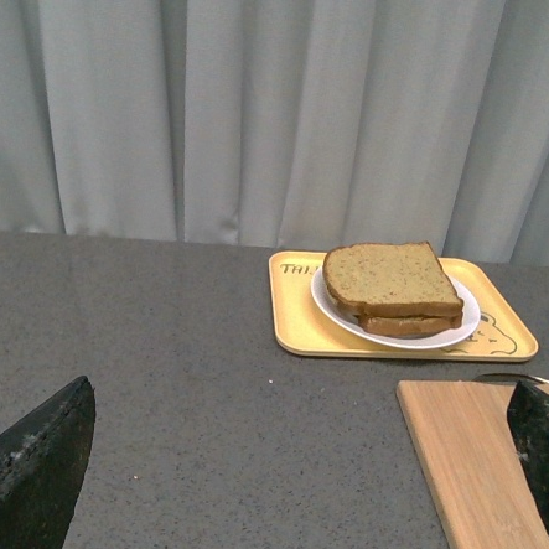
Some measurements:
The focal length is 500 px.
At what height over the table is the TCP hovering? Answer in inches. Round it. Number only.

10

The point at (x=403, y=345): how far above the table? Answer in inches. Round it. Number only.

1

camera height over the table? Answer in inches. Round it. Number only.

13

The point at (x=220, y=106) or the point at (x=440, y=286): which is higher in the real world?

point at (x=220, y=106)

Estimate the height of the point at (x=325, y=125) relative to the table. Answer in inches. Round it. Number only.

8

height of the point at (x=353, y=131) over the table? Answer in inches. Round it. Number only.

7

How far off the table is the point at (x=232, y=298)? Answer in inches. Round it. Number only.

0

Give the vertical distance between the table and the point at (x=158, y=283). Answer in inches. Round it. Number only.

0

